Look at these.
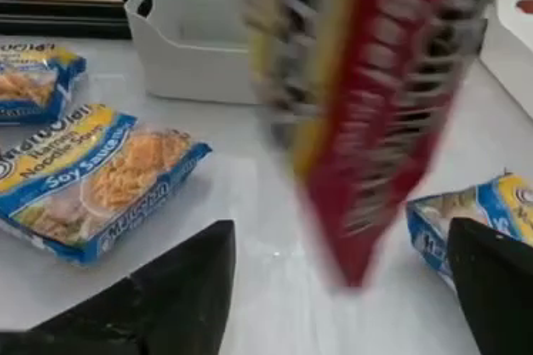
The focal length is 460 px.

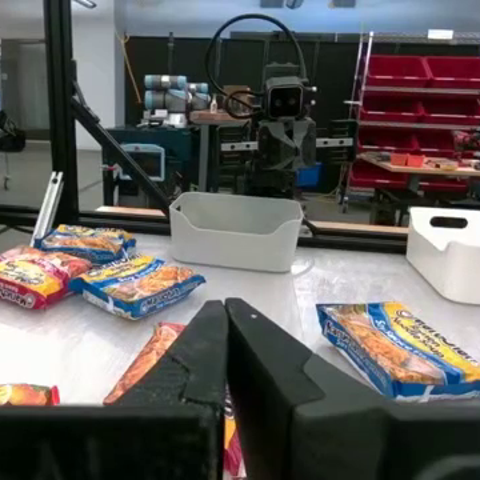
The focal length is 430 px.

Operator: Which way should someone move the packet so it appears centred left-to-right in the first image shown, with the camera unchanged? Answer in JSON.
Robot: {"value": "right"}
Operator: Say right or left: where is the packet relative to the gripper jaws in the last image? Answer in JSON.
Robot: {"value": "right"}
